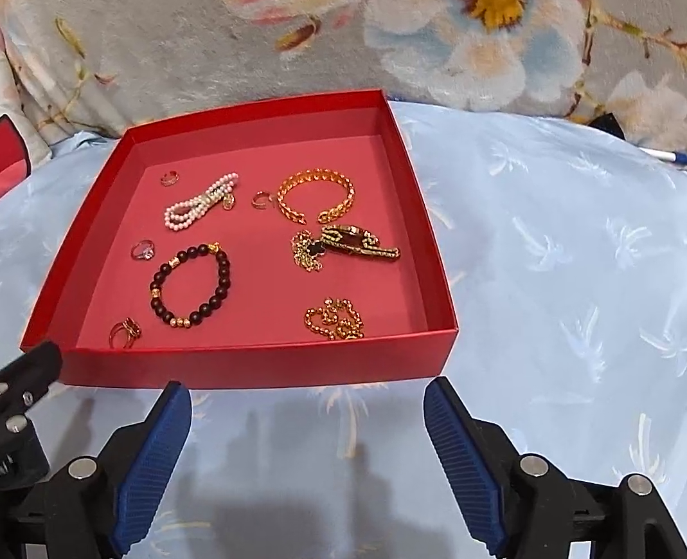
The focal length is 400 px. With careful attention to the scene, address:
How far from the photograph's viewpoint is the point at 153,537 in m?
0.148

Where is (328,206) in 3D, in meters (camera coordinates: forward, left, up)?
(0.297, 0.011, 0.055)

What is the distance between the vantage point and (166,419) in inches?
3.55

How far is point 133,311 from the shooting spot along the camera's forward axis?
0.246 metres

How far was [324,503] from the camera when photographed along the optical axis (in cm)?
16.6

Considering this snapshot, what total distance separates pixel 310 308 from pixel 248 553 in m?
0.145

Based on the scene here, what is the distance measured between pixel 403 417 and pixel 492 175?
0.207 m

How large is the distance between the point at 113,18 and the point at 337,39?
0.259 meters

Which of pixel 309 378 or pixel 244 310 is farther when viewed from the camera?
pixel 244 310

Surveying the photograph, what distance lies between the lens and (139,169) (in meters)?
0.341

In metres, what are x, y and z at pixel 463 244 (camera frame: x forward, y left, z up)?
(0.268, -0.084, 0.025)

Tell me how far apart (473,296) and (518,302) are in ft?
0.099

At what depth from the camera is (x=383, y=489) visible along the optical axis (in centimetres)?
17.0

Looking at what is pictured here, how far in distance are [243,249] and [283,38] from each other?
0.789 feet

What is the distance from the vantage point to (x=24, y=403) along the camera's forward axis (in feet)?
0.328

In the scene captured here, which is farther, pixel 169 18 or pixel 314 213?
pixel 169 18

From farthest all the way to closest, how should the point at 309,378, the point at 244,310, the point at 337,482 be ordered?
the point at 244,310, the point at 309,378, the point at 337,482

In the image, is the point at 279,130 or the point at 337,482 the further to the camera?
the point at 279,130

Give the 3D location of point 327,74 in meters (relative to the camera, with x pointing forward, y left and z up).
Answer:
(0.390, 0.014, 0.221)

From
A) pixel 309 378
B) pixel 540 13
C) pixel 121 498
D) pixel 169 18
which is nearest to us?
pixel 121 498

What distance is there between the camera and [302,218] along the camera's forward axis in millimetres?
285

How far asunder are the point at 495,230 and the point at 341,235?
0.111 metres

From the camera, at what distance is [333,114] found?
1.096 ft
